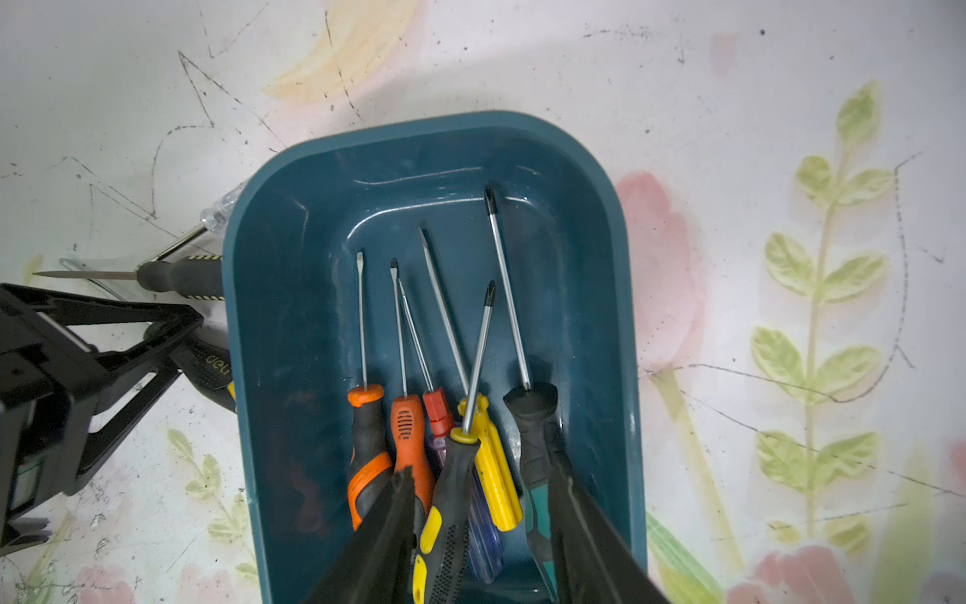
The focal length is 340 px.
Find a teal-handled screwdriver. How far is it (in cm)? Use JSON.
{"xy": [531, 399], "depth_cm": 17.0}
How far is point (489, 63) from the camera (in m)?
0.188
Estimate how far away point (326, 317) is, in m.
0.200
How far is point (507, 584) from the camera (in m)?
0.195
